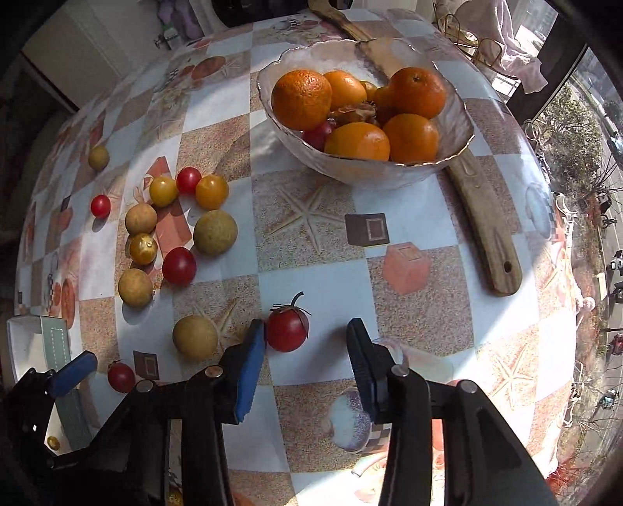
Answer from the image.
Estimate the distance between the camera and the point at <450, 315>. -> 12.2 cm
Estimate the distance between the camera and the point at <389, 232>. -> 13.5 cm
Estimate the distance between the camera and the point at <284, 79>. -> 9.6 cm
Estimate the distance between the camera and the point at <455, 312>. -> 12.2 cm
